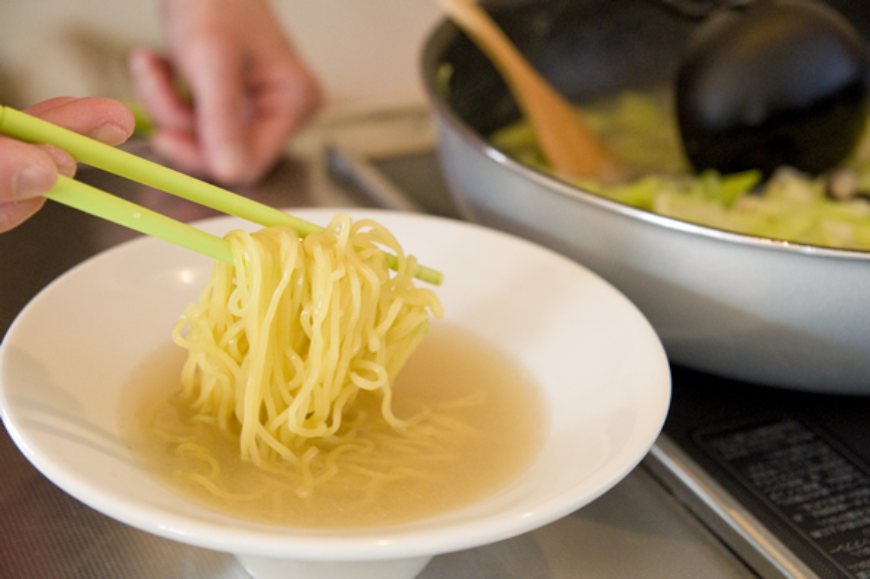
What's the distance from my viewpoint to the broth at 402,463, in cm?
39.3

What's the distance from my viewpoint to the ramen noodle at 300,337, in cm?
40.3

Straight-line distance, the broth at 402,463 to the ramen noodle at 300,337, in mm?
57

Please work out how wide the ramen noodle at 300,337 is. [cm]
8.7

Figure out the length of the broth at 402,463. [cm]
13.9

